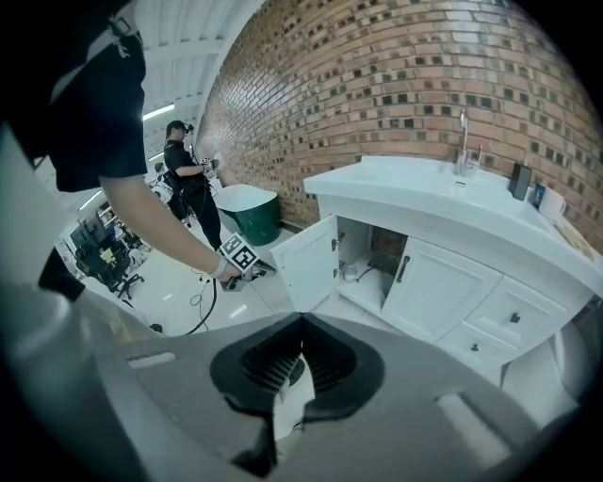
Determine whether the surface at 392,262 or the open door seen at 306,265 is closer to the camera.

open door seen at 306,265

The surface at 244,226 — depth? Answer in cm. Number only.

151.2

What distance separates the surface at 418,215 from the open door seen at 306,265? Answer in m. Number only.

0.393

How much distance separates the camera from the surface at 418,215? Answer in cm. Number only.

30.1

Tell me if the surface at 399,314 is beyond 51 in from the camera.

nope

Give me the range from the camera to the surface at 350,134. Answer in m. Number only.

0.698

